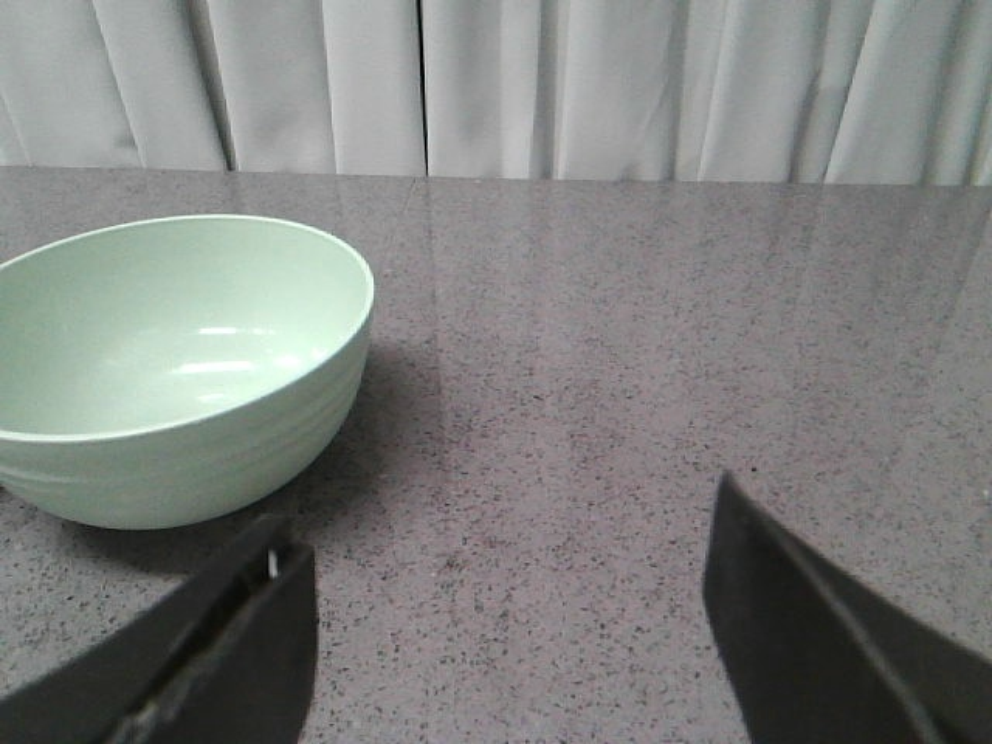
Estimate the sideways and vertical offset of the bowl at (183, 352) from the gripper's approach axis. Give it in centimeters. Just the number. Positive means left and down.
(+18.5, +8.5)
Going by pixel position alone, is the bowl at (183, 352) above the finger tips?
yes
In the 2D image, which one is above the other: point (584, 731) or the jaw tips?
the jaw tips
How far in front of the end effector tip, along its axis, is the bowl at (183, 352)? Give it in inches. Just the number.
12.6
